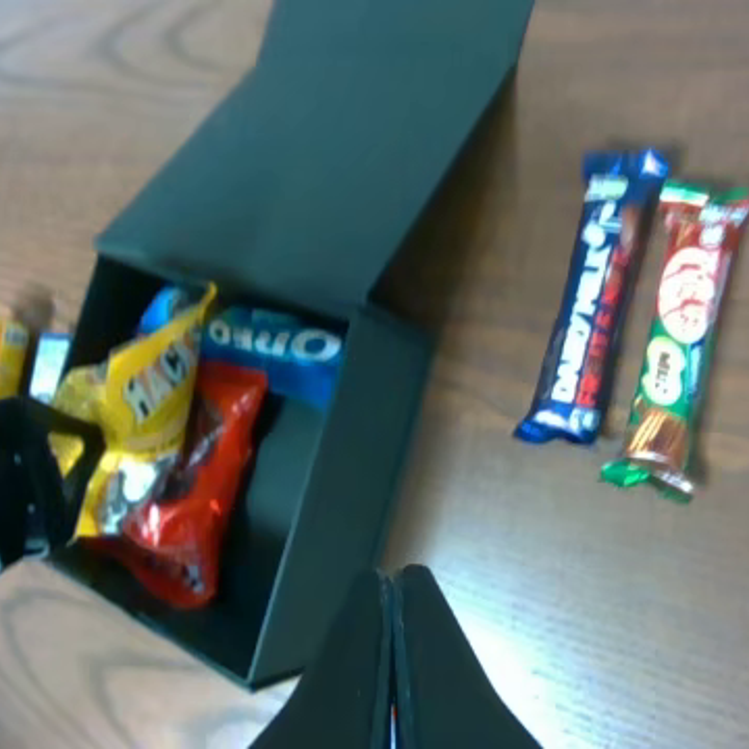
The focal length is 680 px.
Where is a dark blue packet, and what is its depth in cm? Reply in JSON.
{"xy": [623, 173], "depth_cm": 31.9}
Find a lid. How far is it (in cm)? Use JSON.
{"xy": [279, 207], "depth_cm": 36.2}
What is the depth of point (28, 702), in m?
0.481
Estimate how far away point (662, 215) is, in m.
0.322
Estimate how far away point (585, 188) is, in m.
0.329
